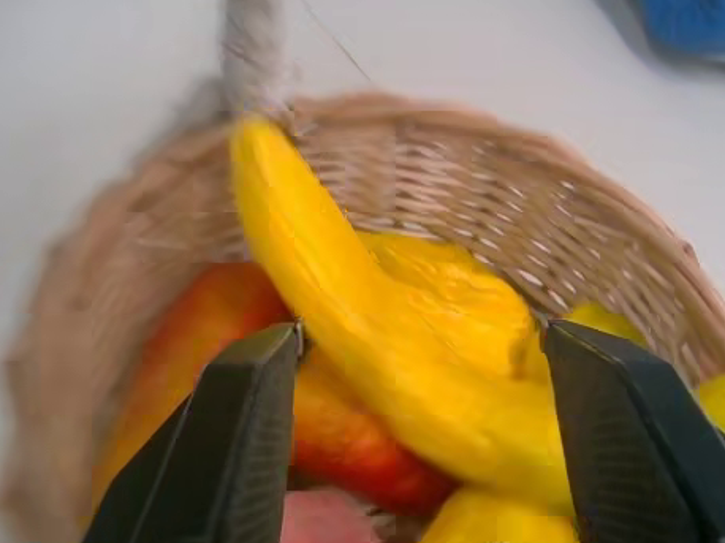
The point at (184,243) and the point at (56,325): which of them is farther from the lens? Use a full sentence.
Between the point at (184,243) and the point at (56,325), the one lying at greater depth is the point at (184,243).

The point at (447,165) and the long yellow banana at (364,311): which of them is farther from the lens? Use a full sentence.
Between the point at (447,165) and the long yellow banana at (364,311), the one lying at greater depth is the point at (447,165).

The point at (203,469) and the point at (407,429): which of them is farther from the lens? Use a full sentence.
Between the point at (203,469) and the point at (407,429), the one lying at greater depth is the point at (407,429).

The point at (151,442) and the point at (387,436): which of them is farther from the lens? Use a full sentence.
Between the point at (151,442) and the point at (387,436), the one lying at greater depth is the point at (387,436).

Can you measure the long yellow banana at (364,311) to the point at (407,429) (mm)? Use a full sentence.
The long yellow banana at (364,311) and the point at (407,429) are 35 mm apart.

